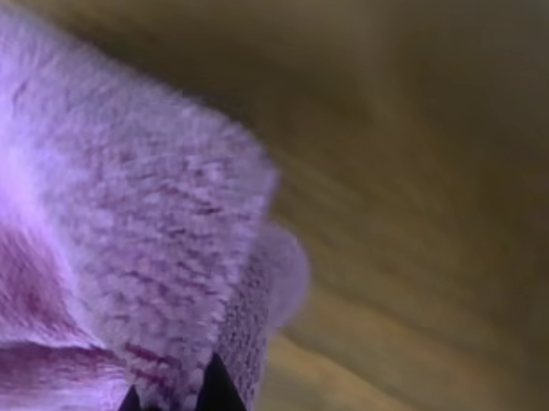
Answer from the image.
Input: Estimate how far from the lens the spot at (481, 149) is. A rough figure will do.
Output: 28 centimetres
Input: Is the spot at (109, 18) or is the spot at (467, 61) the farther one from the camera?
Output: the spot at (467, 61)
Input: Could you check if the spot at (287, 390) is closer to the camera than 10 centimetres?
Output: no
